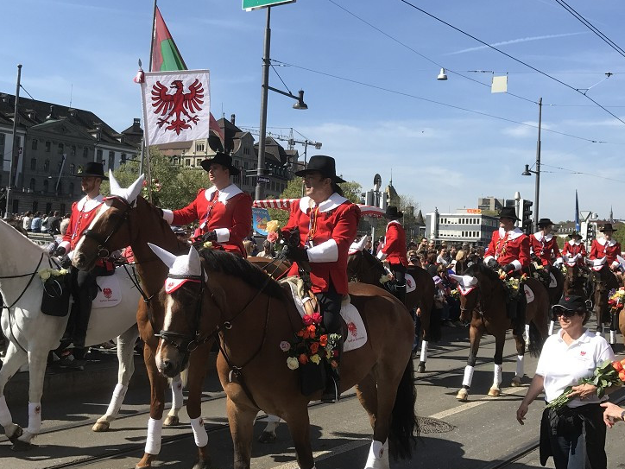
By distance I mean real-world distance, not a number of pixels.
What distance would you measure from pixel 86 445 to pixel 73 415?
4.64 ft

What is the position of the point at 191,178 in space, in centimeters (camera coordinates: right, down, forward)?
(-1294, -599, 6812)

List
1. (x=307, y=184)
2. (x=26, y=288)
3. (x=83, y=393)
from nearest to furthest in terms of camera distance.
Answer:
(x=307, y=184) → (x=26, y=288) → (x=83, y=393)

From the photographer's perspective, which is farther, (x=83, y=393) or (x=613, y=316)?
(x=613, y=316)

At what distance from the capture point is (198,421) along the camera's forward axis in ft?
22.2

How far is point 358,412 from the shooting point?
9.30 m

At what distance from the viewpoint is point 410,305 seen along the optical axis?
12.2 m

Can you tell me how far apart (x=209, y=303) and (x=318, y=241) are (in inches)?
60.4

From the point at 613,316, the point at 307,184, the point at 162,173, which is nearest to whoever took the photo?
the point at 307,184

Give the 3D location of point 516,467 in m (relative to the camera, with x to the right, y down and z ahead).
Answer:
(2.18, 2.49, 7.14)

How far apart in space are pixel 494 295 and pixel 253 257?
497 cm

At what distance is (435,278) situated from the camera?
17186 mm

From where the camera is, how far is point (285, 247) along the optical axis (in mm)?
5163

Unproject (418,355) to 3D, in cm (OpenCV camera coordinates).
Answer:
(234, 267, 1458)

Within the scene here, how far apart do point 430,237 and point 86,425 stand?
20.1m

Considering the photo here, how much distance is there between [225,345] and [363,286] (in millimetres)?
2378

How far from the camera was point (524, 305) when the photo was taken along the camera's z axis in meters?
11.4

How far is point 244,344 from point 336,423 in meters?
4.18

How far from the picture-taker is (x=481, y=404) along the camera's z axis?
1004cm

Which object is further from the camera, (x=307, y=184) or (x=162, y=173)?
(x=162, y=173)

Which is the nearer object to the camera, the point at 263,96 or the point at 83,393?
the point at 83,393

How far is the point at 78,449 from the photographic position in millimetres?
7129

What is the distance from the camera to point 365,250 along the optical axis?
11.3 meters
